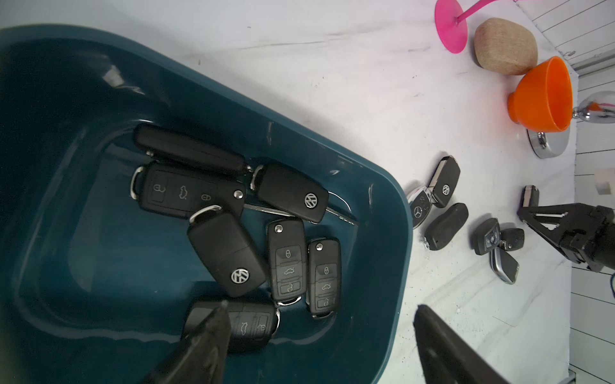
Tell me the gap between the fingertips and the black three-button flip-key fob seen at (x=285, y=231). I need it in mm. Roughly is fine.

83

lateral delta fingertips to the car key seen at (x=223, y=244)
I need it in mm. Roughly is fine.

63 to the left

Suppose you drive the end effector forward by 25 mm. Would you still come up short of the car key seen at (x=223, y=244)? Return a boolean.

true

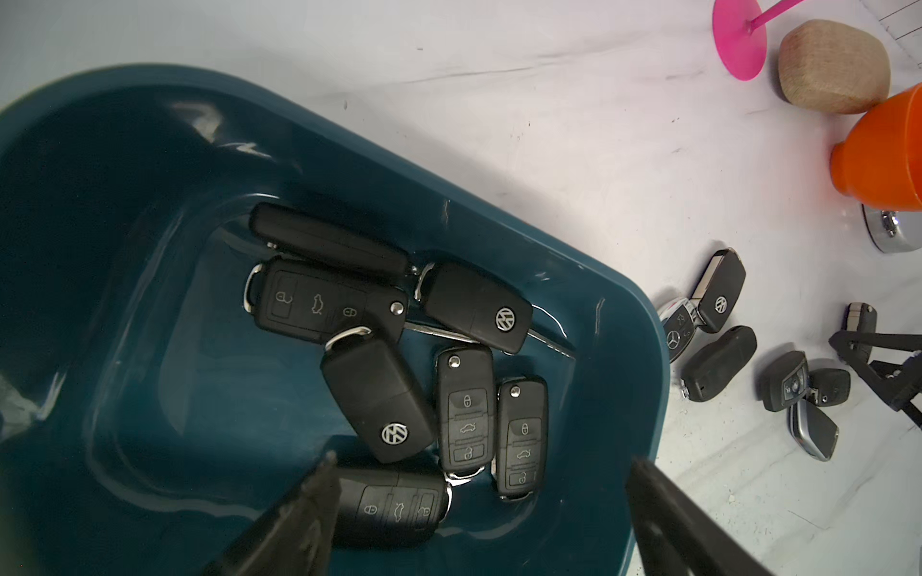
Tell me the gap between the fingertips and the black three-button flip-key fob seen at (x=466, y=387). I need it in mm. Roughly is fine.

72

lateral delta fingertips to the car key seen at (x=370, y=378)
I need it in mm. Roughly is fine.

46 to the left

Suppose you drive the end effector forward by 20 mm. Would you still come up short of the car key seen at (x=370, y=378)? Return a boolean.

true

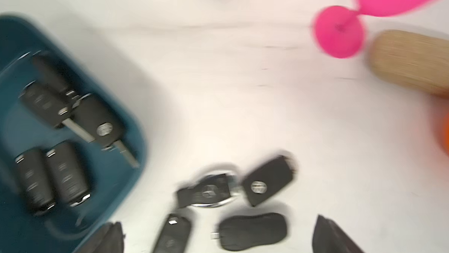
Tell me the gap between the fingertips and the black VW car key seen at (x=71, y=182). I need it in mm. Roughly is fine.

250

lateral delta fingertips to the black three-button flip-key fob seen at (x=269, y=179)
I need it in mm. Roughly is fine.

61 to the right

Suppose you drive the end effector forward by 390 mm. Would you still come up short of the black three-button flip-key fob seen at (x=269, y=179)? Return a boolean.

false

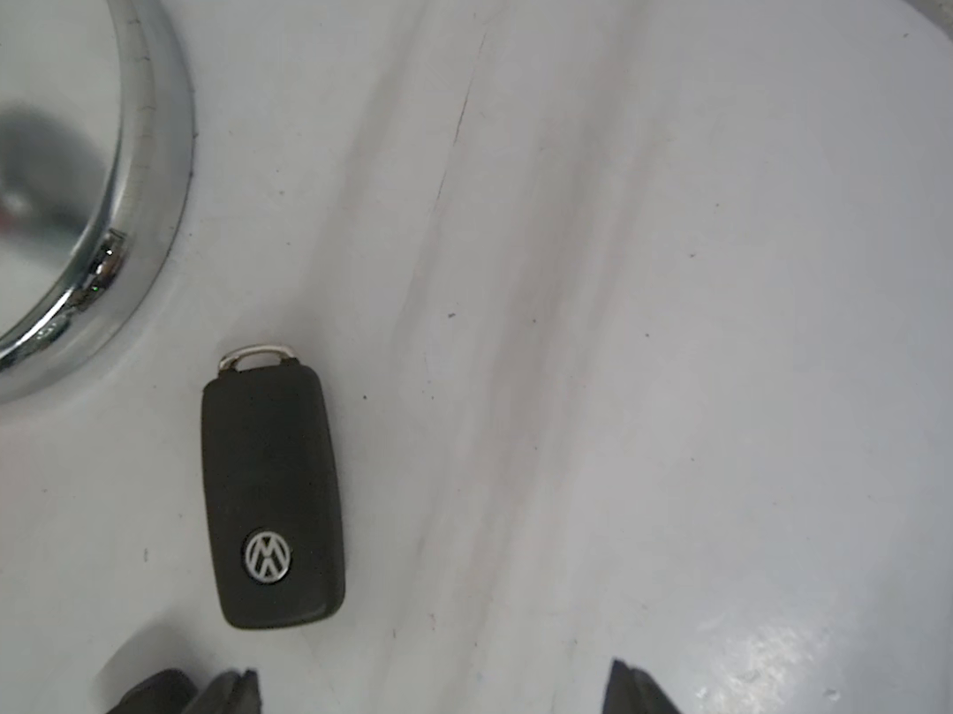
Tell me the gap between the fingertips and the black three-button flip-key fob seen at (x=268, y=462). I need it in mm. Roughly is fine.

80

